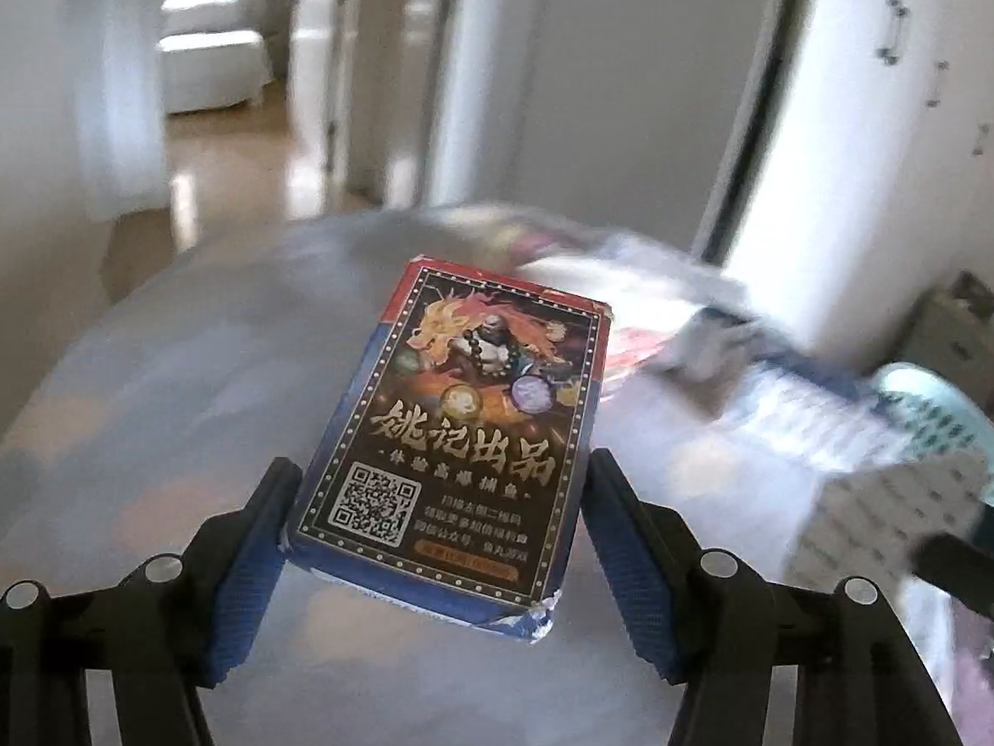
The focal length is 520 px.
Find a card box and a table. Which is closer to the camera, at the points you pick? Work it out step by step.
Card box: pixel (458, 442), depth ≈ 11.3 cm
Table: pixel (123, 417), depth ≈ 23.3 cm
Depths: 11.3 < 23.3
Closer to the camera: card box
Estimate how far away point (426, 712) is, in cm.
15.6
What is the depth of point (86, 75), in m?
1.51
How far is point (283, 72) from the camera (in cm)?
355.4
